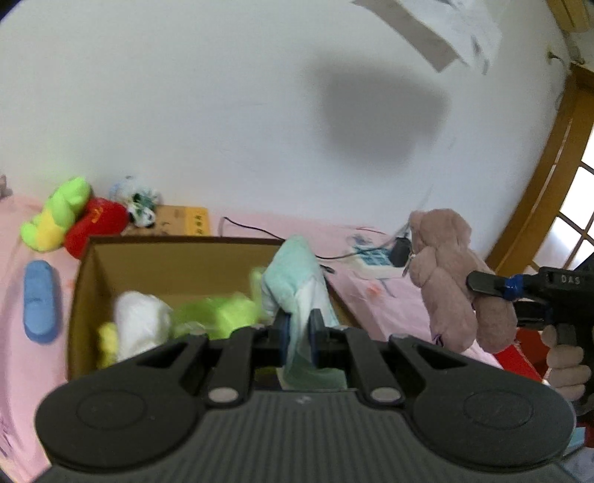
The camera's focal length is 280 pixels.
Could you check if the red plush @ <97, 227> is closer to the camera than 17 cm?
no
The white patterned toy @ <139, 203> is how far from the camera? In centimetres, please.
47.1 cm
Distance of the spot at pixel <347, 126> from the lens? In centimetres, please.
64.0 cm
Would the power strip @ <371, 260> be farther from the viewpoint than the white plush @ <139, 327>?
yes
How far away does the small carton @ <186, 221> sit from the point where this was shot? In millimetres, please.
563 mm
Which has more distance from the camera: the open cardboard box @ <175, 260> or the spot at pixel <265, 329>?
the open cardboard box @ <175, 260>
